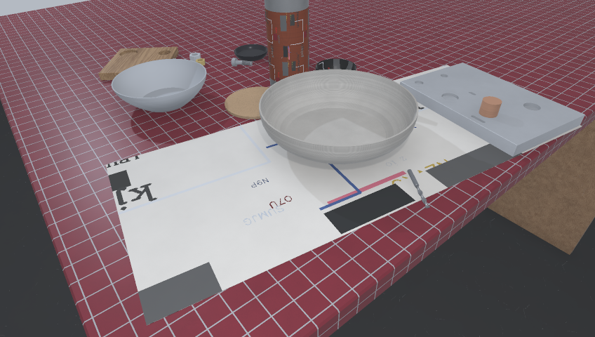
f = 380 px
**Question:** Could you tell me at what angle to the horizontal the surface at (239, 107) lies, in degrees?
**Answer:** 0°

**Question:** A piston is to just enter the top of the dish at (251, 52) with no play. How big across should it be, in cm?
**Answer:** 6 cm

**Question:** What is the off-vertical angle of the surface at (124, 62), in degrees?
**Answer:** 90°

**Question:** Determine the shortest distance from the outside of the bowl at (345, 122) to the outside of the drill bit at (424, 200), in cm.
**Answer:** 3 cm

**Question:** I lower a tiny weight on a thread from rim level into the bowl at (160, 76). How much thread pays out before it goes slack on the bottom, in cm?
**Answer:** 4 cm

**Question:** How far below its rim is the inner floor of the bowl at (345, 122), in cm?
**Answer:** 5 cm

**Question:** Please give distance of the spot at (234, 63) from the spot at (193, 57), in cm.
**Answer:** 9 cm

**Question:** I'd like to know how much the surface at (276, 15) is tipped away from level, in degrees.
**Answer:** 90°

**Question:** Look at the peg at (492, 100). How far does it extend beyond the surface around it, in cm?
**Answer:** 2 cm

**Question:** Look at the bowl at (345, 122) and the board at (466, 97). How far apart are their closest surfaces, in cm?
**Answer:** 7 cm

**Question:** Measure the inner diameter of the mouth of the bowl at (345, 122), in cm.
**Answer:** 19 cm

